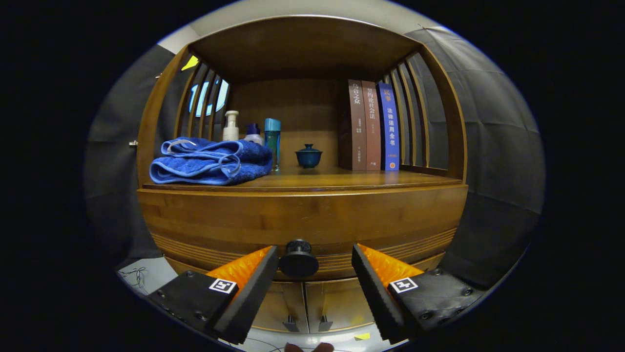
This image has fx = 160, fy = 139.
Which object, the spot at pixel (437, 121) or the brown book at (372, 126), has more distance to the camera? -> The spot at pixel (437, 121).
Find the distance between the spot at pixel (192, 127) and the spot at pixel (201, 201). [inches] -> Around 10.8 inches, point to point.
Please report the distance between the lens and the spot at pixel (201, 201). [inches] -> Looks like 5.7 inches.
